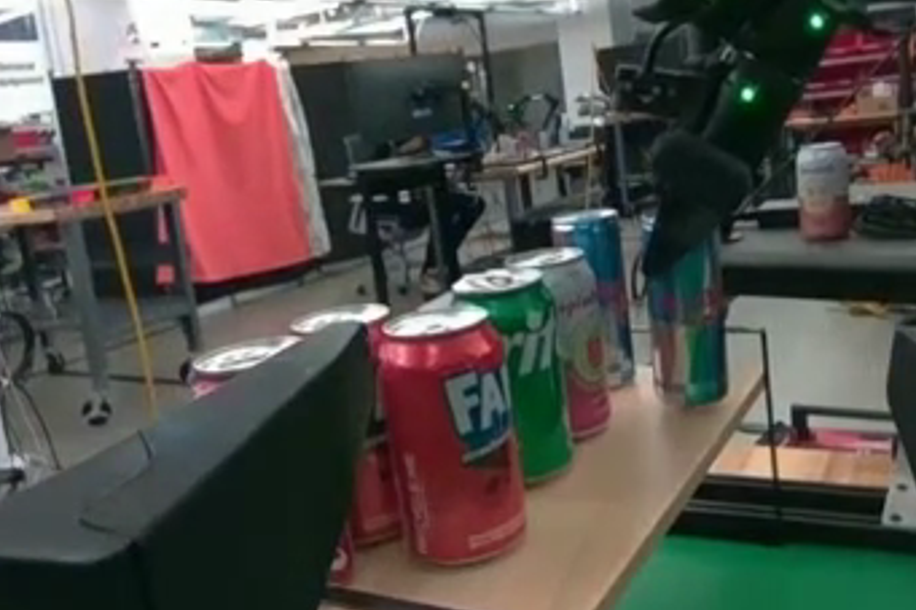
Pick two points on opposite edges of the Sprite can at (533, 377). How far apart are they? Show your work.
Actual size ≈ 12.5 cm
Edge pixels: (493, 269), (566, 463)
Apparent size = √((566 - 493)² + (463 - 269)²) = 207 px
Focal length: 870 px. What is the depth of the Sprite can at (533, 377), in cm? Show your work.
Distance = focal length × actual size / apparent size = 870 × 12.5 / 207 = 52.5 cm
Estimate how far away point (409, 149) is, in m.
4.507
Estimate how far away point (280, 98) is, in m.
5.146
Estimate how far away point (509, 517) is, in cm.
44.1
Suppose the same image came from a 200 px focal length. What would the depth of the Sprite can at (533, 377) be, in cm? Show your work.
Distance = focal length × actual size / apparent size = 200 × 12.5 / 207 = 12.1 cm
